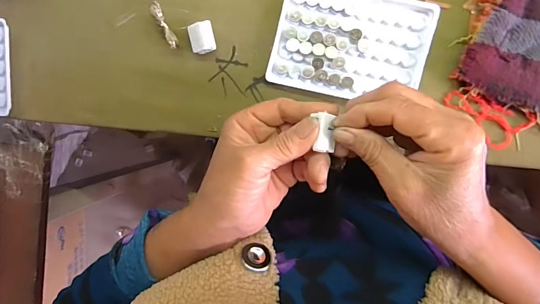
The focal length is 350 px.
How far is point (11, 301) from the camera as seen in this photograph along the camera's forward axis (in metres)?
0.406

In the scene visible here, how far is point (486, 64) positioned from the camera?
0.296 m

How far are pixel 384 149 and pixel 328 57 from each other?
0.361 feet

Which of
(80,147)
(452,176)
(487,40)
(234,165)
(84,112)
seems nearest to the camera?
(452,176)

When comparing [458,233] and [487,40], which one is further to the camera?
[487,40]

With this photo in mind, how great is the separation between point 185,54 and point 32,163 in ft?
0.766

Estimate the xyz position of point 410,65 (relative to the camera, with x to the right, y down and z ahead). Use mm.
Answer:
(121, -75, 312)

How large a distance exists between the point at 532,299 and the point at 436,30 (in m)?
0.214

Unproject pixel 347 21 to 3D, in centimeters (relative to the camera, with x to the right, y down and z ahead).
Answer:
(6.7, -11.5, 31.1)

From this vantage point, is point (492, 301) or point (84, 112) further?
point (84, 112)

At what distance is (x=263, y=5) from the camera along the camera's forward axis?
0.318 meters

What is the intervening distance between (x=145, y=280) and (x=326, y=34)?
10.22 inches

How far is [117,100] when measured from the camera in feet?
1.089

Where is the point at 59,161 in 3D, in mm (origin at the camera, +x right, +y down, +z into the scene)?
(-629, 27, 1003)

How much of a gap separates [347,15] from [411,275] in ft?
0.729

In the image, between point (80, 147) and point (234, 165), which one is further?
point (80, 147)

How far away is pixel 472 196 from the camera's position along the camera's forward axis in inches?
9.01

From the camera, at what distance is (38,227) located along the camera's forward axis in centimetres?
39.9

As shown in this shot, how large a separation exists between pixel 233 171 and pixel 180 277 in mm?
91

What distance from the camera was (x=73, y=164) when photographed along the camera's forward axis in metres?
1.109

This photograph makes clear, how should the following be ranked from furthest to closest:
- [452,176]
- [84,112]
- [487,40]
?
[84,112] > [487,40] > [452,176]

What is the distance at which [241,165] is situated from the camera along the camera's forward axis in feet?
0.799

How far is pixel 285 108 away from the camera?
269 millimetres
